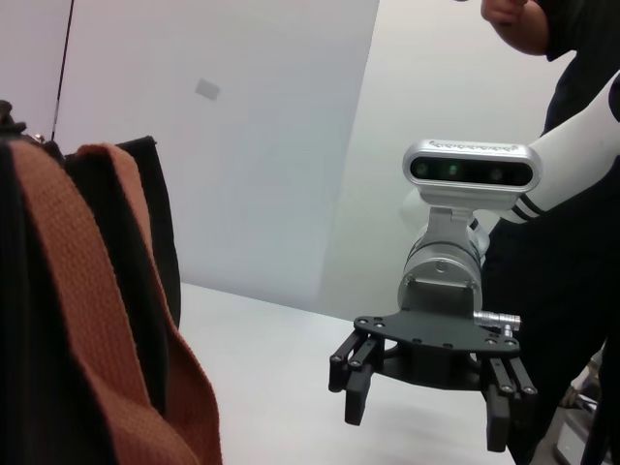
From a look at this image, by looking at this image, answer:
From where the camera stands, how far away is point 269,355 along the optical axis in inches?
26.57

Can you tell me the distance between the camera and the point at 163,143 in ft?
2.739

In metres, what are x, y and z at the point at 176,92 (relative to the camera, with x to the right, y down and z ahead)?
(-0.172, -0.194, 0.807)

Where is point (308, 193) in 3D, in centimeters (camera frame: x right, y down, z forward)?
(0.7, -6.0, 84.6)

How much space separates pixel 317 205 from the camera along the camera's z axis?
33.53 inches

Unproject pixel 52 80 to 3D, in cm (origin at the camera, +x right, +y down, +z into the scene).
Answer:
(-33.5, -20.6, 79.6)

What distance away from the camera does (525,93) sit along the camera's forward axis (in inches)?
66.88

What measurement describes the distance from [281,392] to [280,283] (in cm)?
30.5

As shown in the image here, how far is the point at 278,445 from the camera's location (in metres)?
0.489

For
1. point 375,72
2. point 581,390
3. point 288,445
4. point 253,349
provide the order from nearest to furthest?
point 288,445, point 253,349, point 375,72, point 581,390

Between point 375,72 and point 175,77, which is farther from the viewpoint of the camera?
point 375,72

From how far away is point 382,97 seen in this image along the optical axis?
5.487 ft

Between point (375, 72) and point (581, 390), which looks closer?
point (375, 72)

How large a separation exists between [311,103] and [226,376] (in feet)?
1.315

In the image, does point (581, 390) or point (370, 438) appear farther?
point (581, 390)

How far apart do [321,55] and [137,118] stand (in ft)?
0.872

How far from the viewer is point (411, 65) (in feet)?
5.431

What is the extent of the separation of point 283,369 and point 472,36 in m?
1.324

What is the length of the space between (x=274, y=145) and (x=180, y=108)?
0.138 m

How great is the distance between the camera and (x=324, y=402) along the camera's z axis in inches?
23.06

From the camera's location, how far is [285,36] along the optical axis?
79.7 centimetres

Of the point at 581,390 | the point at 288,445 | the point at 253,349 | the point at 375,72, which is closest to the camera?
the point at 288,445

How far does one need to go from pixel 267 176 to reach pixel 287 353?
26.7cm
